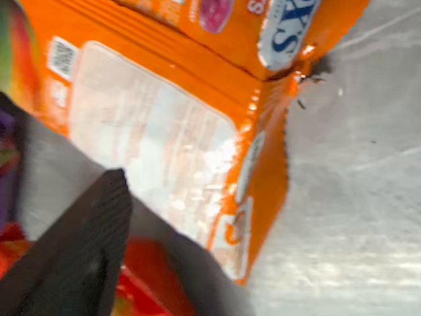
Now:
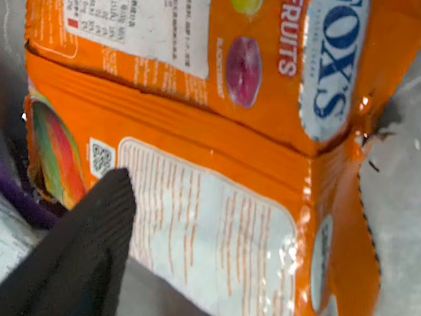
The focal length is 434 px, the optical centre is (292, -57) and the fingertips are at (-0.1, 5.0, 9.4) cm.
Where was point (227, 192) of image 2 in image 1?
[180, 100]
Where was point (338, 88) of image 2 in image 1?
[294, 31]
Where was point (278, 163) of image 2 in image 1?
[231, 82]
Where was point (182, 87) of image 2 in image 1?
[157, 7]
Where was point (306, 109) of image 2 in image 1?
[265, 42]
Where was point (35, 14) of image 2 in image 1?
out of view
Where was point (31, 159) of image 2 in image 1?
out of view
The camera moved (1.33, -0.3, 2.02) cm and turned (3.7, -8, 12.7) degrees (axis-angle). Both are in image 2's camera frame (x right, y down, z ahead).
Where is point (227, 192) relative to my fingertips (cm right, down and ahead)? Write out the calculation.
Match in image 1: (180, 100)
Lens distortion: small
Without the rotation = (180, 100) rotated by (-3.7, 8, -12.7) degrees = (280, 143)
Disparity in x = 280 - 227 = 53 px
Pixels from centre = 280 - 292 = -12 px
Depth = (focal length * move right - pixels from centre * move ahead) / disparity = (434 * 1.33 - (-12) * 2.02) / 53 = (577.22 - (-24.24)) / 53 = 601.46 / 53 = 11.3 cm
Right of the camera ≈ -1.7 cm
Down from the camera ≈ 6.1 cm
From the fingertips = (right, down, depth) - fingertips = (-1.7, 6.1, 11.3) - (-0.1, 5.0, 9.4) = (-1.6, 1.1, 1.9) cm
Is that point where the fingertips would close? maybe
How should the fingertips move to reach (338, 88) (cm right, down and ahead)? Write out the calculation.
Match in image 1: (294, 31)
Lens distortion: small
Without the rotation = (294, 31) rotated by (-3.7, 8, -12.7) degrees = (378, 52)
Disparity in x = 378 - 338 = 40 px
Pixels from centre = 378 - 292 = 86 px
Depth = (focal length * move right - pixels from centre * move ahead) / disparity = (434 * 1.33 - 86 * 2.02) / 40 = (577.22 - 173.72) / 40 = 403.5 / 40 = 10.1 cm
Right of the camera ≈ 1.1 cm
Down from the camera ≈ 3.2 cm
From the fingertips = (right, down, depth) - fingertips = (1.1, 3.2, 10.1) - (-0.1, 5.0, 9.4) = (1.2, -1.8, 0.7) cm
Is that point where the fingertips would close? maybe
